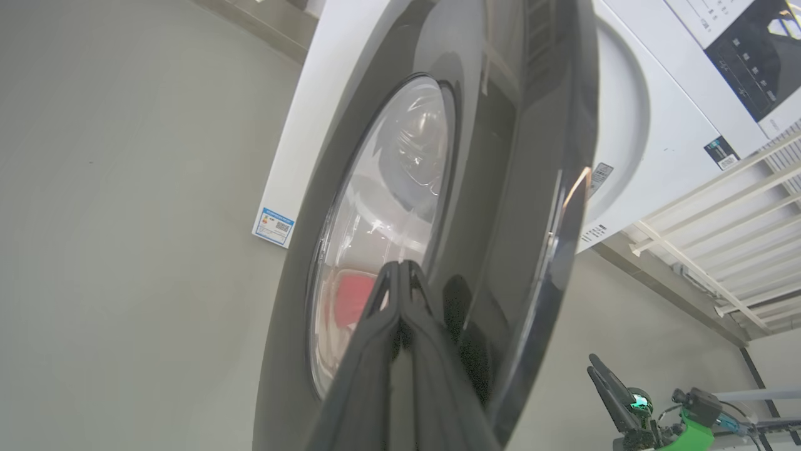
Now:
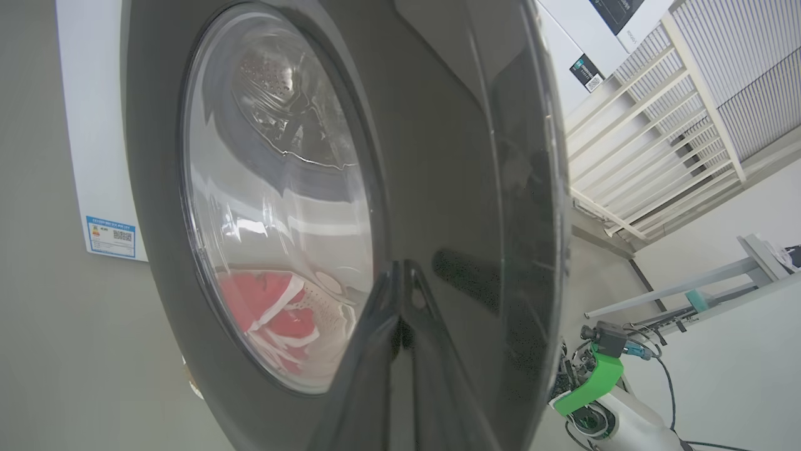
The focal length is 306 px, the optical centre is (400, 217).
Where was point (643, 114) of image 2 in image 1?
[781, 186]
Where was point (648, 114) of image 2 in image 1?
[788, 187]
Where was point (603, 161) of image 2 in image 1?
[724, 231]
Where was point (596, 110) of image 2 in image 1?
[721, 177]
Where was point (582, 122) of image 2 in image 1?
[701, 188]
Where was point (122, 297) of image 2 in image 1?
[265, 272]
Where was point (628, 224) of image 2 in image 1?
[746, 307]
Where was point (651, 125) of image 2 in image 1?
[790, 200]
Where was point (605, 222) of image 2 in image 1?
[717, 298]
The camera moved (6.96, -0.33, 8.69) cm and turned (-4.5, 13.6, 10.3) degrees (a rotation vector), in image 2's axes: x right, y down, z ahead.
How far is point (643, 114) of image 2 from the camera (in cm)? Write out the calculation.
In image 1: (781, 186)
Lens distortion: too large to triangulate
Estimated depth ≈ 142.0 cm
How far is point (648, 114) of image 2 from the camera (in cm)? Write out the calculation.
In image 1: (788, 187)
Lens distortion: too large to triangulate
Estimated depth ≈ 142.1 cm
